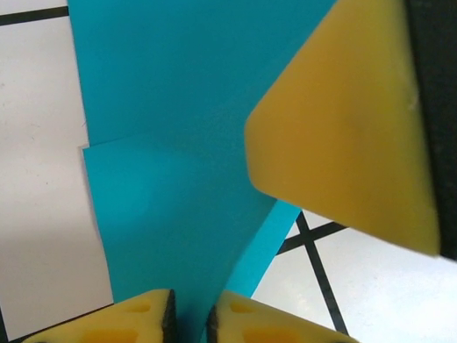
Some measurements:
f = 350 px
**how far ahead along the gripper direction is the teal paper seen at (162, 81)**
5.2 centimeters

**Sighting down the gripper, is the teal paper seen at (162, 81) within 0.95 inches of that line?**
nope

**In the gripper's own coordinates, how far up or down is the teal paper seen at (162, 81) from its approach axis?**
5.0 centimeters up

